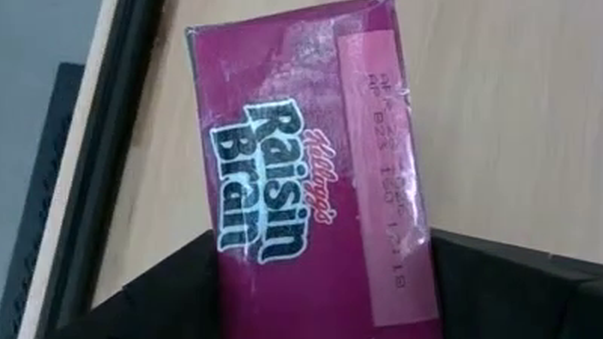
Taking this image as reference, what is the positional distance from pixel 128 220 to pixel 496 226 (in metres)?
0.19

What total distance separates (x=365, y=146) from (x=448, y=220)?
0.438 ft

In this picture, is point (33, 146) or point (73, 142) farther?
point (33, 146)

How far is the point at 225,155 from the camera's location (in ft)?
0.32

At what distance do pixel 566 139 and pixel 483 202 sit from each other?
4.4cm

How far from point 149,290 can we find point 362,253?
1.55 inches

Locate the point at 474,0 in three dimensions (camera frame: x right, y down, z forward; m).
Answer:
(0.080, -0.078, 0.231)

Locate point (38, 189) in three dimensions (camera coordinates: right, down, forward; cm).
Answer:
(-33.9, 2.5, 60.5)

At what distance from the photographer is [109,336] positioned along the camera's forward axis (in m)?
0.06

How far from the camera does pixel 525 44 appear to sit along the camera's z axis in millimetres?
223

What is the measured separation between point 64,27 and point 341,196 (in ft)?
4.28

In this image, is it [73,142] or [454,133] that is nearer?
[454,133]

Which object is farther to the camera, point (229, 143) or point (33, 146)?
point (33, 146)

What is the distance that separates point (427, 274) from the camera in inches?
3.53

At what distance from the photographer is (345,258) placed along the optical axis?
92mm

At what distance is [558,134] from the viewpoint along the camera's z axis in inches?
8.42

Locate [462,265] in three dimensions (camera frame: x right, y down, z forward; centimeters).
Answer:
(2.6, 1.6, 8.1)

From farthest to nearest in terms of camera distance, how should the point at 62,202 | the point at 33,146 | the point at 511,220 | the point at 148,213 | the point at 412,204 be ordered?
the point at 33,146
the point at 62,202
the point at 148,213
the point at 511,220
the point at 412,204

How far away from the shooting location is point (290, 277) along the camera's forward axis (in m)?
0.09

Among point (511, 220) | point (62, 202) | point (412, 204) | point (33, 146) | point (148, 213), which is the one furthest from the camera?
point (33, 146)

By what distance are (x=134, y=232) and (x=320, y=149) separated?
176 millimetres

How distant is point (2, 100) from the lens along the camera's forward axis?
1195mm

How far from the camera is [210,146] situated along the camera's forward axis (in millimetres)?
97
